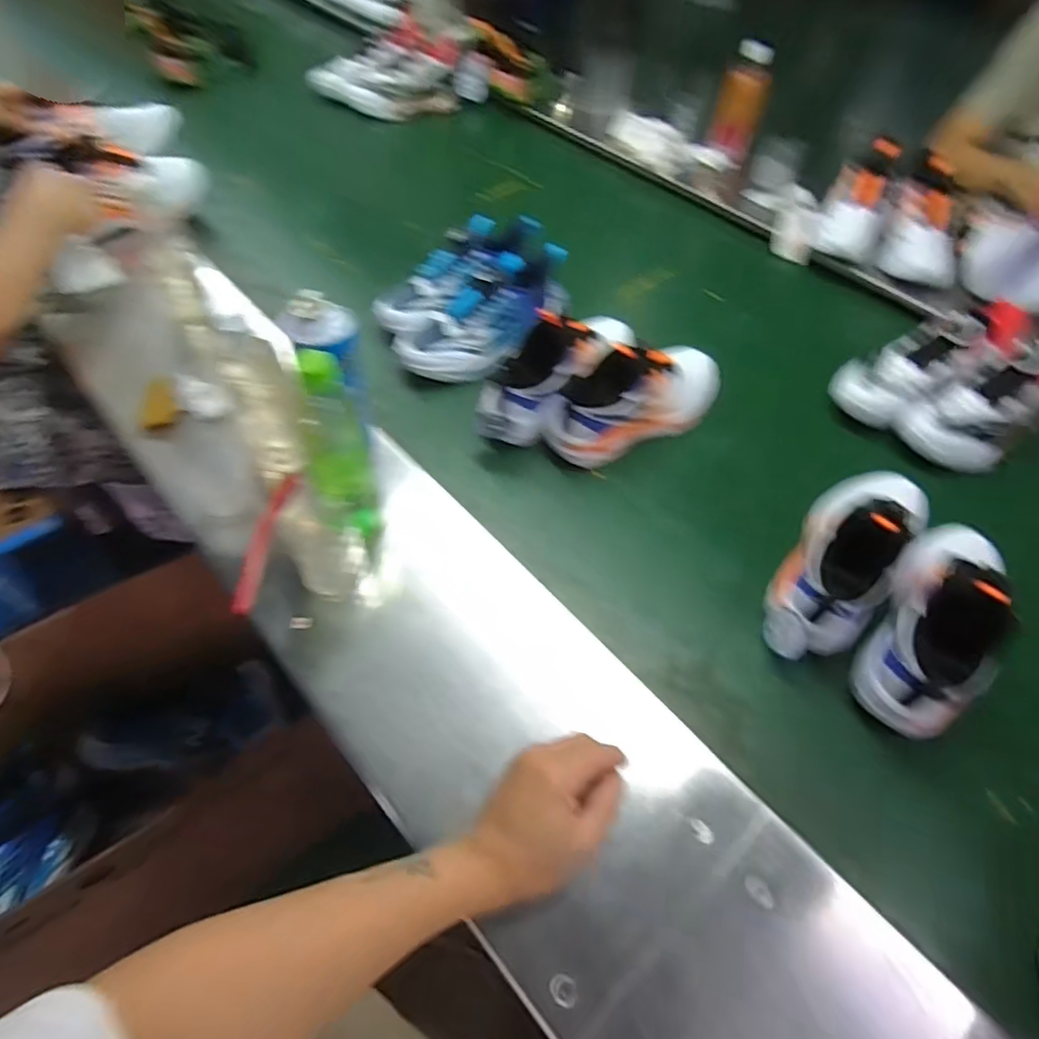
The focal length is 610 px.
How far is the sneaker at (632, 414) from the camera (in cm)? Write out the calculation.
Edge pixels: (541, 436), (717, 363)
Physical span across the view ≈ 23.6 cm
Apparent span = sqrt((717 - 541)^2 + (436 - 363)^2) = 191 px
Depth = focal length * physical span / apparent span = 610 * 23.6 / 191 = 75.4 cm
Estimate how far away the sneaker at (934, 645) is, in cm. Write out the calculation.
Edge pixels: (982, 534), (893, 731)
Physical span across the view ≈ 20.5 cm
Apparent span = sqrt((982 - 893)^2 + (731 - 534)^2) = 216 px
Depth = focal length * physical span / apparent span = 610 * 20.5 / 216 = 57.9 cm
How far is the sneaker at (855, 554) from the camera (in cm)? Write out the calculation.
Edge pixels: (892, 473), (786, 660)
Physical span across the view ≈ 22.1 cm
Apparent span = sqrt((892 - 786)^2 + (660 - 473)^2) = 215 px
Depth = focal length * physical span / apparent span = 610 * 22.1 / 215 = 62.7 cm
